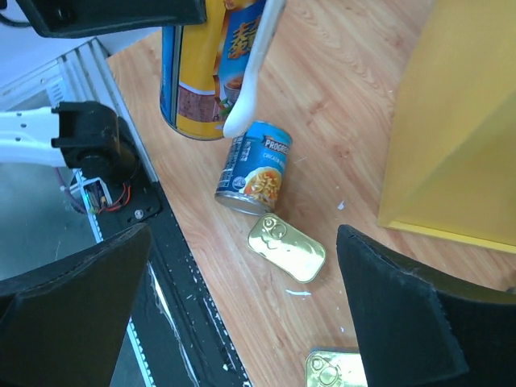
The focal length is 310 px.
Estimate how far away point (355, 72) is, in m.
0.52
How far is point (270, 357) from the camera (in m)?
0.41
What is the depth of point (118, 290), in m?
0.12
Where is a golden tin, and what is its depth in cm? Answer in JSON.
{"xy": [286, 248], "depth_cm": 40.1}
